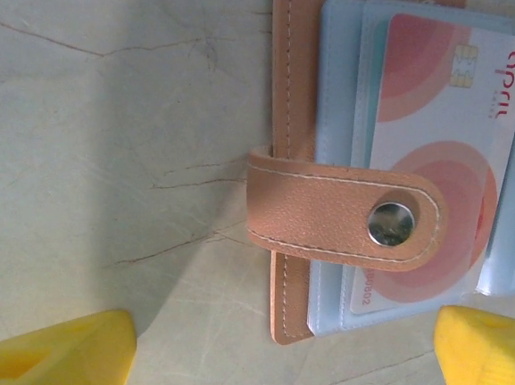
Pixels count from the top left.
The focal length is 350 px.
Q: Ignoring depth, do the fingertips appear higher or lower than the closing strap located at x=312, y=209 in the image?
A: lower
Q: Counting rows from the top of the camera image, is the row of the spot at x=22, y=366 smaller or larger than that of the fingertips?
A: larger
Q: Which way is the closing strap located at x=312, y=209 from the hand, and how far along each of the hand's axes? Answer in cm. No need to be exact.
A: 1 cm to the right, 4 cm up, 0 cm back
